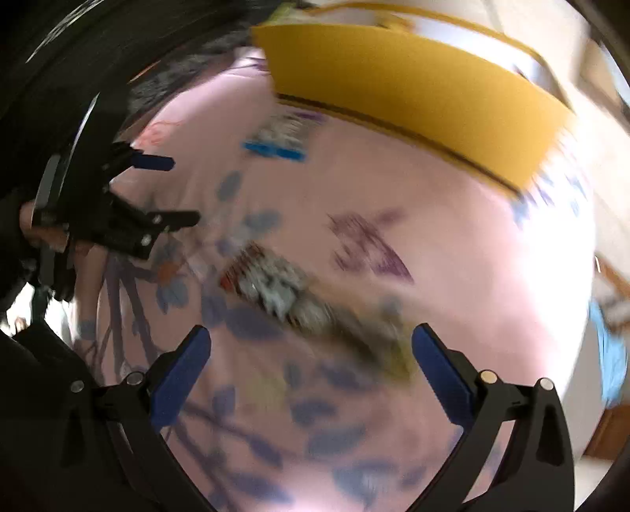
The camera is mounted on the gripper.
Q: Determine whether the spot at pixel [319, 360] is located at a distance greater than 240 mm from the camera.
A: No.
Q: Of the two, the spot at pixel [450, 437] and the spot at pixel [117, 234], which is closest to the camera?
A: spot at pixel [450, 437]
Q: What depth does the camera see the spot at pixel [189, 94] at, in millimeters? Leave out the unit.
A: 363
Q: Taking depth into account, what's the distance between the spot at pixel [319, 360] and the spot at pixel [117, 234], in millimeters? Leave out the unit.
A: 178
